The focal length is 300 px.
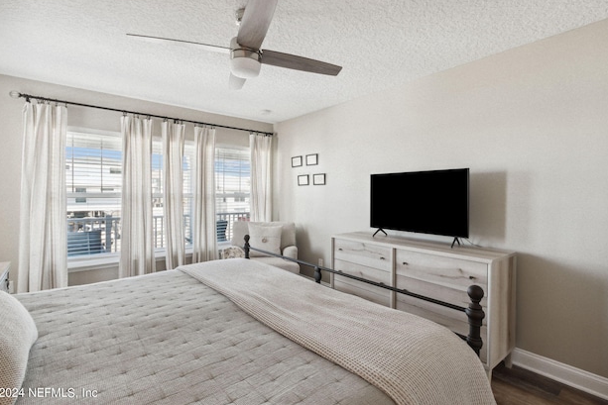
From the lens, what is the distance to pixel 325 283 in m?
4.08

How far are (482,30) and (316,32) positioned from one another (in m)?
1.18

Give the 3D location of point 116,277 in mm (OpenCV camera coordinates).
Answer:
(-2248, 904, 3637)

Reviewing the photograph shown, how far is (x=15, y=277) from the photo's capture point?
309cm

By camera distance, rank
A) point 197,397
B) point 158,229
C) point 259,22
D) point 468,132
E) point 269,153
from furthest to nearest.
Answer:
point 269,153
point 158,229
point 468,132
point 259,22
point 197,397

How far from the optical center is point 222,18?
2.03 metres

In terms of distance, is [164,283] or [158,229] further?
[158,229]

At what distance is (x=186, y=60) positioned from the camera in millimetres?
2672

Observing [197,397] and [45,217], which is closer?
[197,397]

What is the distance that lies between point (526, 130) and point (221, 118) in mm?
3721

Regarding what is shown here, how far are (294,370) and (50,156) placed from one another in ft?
11.6

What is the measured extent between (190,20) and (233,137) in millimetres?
2599

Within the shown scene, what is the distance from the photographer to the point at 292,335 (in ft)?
4.44

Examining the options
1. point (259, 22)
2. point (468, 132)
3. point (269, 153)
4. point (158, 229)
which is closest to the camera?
point (259, 22)

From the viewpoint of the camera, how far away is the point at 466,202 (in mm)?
2488

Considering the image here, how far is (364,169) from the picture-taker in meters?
3.63

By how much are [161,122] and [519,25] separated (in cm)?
383

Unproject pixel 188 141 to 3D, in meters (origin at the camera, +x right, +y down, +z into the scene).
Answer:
(-1.59, -0.85, 4.17)

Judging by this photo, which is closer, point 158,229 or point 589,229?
point 589,229

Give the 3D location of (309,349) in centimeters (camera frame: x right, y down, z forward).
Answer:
(2, 61, 125)

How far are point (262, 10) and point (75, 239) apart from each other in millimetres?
3475

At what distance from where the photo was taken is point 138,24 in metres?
2.10

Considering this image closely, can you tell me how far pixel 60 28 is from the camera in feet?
7.08
